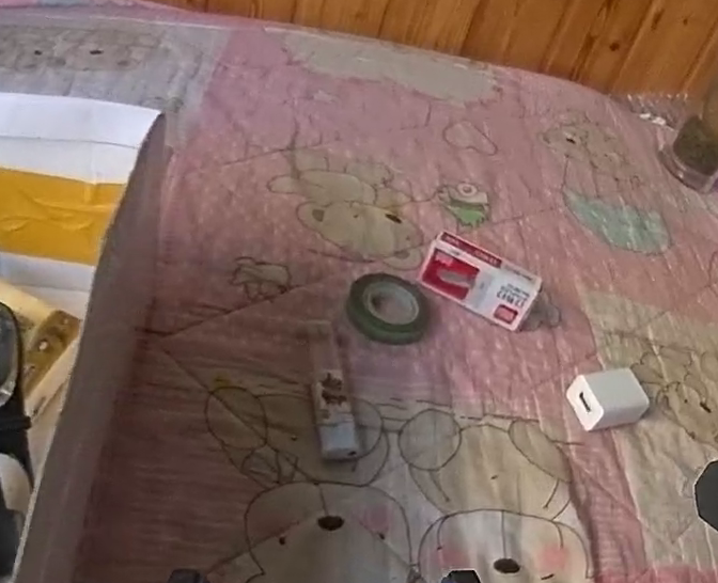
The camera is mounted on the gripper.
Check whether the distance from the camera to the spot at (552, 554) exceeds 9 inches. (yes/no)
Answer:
Yes.
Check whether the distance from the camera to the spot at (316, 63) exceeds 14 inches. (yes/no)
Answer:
Yes.
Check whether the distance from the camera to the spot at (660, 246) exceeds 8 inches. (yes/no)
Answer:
Yes.
